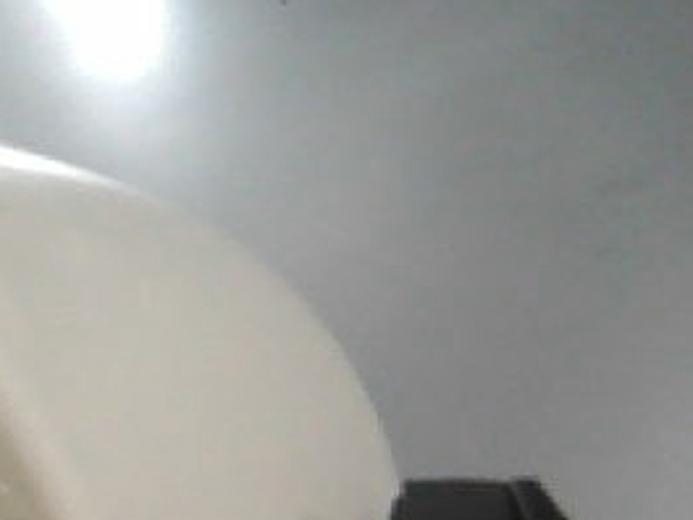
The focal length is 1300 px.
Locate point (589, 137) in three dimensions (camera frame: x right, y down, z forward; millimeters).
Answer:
(377, -191, 2019)

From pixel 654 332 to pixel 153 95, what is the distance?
1.124 metres

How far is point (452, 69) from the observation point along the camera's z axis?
7.448 feet

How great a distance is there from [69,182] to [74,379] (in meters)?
0.042

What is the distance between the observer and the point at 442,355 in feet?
5.438

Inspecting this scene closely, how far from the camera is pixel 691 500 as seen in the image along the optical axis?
1.404 metres

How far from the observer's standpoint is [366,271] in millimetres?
1827

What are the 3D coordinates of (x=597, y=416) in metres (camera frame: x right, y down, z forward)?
(0.292, 0.183, 1.529)

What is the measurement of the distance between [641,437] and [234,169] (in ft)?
2.906

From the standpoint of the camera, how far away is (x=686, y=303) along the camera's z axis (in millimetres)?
1667

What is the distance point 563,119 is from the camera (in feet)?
6.806

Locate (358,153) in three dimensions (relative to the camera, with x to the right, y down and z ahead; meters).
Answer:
(0.018, -0.173, 2.090)

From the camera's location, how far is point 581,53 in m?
2.237

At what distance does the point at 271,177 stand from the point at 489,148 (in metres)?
0.350

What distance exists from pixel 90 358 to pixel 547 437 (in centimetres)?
145.4

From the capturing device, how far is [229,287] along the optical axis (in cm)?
12.5

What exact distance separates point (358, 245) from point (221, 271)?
175.5 cm

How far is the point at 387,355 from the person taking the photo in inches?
65.91
